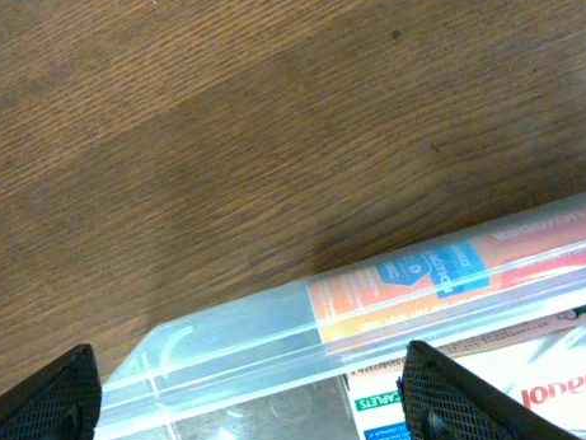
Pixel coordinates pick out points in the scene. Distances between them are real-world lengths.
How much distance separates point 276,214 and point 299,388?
9.0 centimetres

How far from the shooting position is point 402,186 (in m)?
0.199

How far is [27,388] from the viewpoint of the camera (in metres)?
0.068

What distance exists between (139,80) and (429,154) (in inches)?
5.51

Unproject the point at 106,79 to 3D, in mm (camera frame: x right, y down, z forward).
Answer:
(-89, -67, 188)

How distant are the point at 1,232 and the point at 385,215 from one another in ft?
0.633

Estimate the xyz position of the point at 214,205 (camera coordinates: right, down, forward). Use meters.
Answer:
(-0.038, -0.007, 0.197)

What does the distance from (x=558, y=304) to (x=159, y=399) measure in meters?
0.175

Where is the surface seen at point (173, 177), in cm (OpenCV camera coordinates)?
(-5.8, -2.1, 19.5)

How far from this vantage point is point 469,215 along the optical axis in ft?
0.665

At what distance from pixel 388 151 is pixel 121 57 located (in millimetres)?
133

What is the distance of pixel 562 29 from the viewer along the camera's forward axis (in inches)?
7.60

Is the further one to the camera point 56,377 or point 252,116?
point 252,116

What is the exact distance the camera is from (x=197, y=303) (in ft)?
0.667

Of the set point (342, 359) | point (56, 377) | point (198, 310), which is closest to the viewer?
point (56, 377)

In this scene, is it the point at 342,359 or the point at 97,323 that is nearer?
the point at 342,359

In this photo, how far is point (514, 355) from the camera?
0.599 feet

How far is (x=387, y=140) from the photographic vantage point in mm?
196

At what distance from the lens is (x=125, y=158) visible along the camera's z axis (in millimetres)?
193

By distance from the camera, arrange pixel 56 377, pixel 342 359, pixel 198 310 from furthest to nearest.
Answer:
pixel 198 310 > pixel 342 359 > pixel 56 377

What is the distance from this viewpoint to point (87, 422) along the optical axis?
0.085 meters
